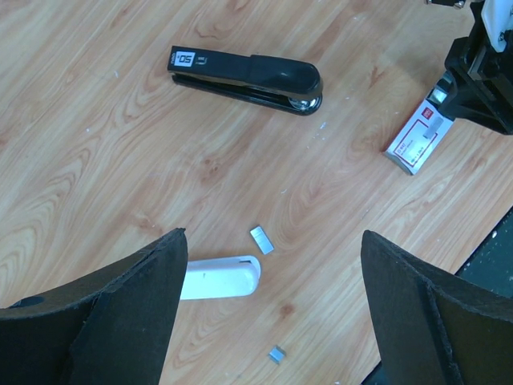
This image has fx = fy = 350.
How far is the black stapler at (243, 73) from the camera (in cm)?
32.5
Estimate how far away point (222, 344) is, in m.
0.37
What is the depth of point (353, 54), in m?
0.36
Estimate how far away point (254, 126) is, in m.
0.36
